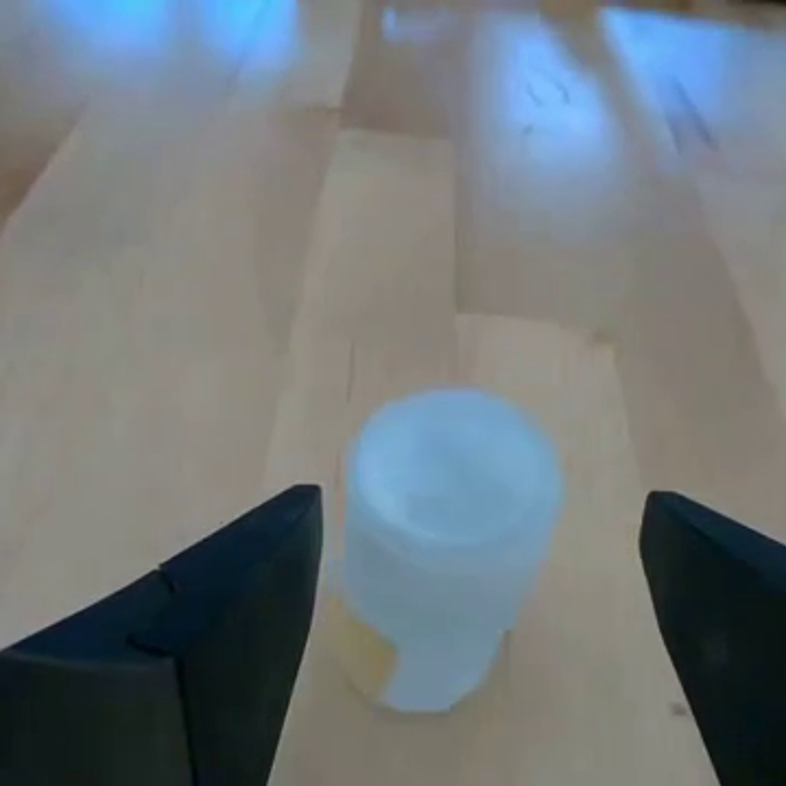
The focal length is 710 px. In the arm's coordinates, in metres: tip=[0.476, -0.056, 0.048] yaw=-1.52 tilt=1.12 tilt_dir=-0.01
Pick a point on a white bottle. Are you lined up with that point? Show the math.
White bottle: pixel (448, 536)
Where the gripper would land if lowered vertically: (486, 522)
Gap right in the picture ≈ -0.007 m
Gap up in the picture ≈ -0.010 m
Picture right, in the arm's axes = (cos(yaw), sin(yaw)) = (cos(-1.52), sin(-1.52)) = (0.051, -0.999)
Picture up, in the arm's axes = (-sin(yaw), cos(yaw)) = (0.999, 0.051)
Move = gap right * picture right + gap up * picture up = -0.007 * (0.051, -0.999) + (-0.010) * (0.999, 0.051) = (-0.010, 0.006) m
New position = tip + move = (0.476, -0.056) + (-0.010, 0.006) = (0.466, -0.050) m
Distance to move = sqrt((-0.010)^2 + 0.006^2) = 0.012 m
Lined up (within 0.02 m)? 0.012 < 0.02, so yes
